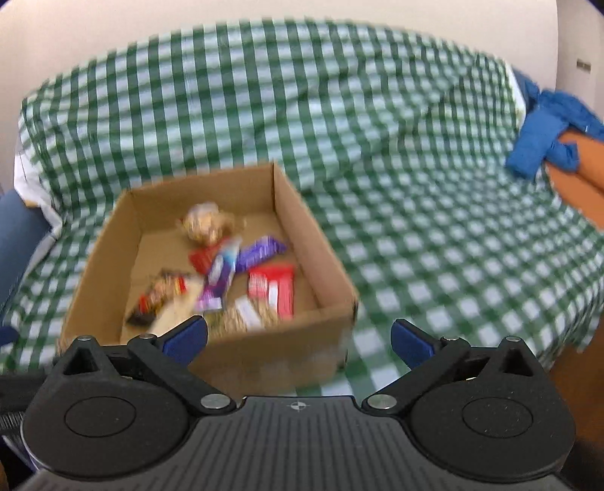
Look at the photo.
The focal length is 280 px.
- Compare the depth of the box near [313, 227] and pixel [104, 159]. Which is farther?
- Pixel [104, 159]
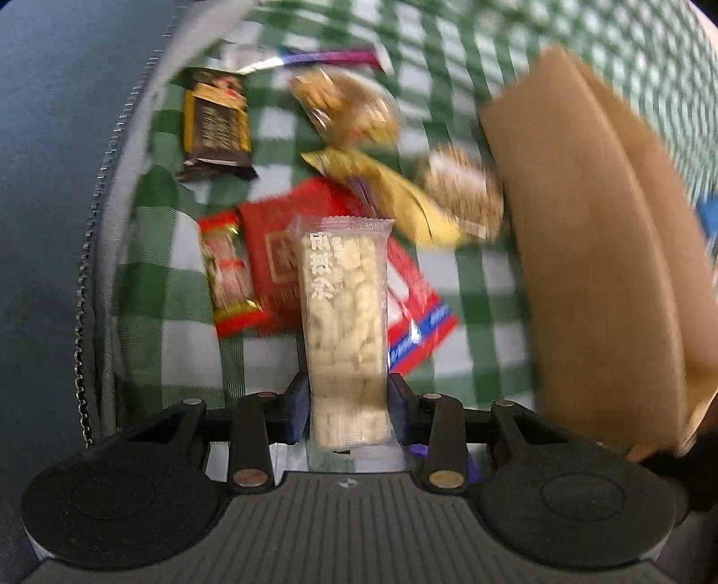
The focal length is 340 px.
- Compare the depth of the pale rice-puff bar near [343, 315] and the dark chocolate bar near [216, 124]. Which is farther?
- The dark chocolate bar
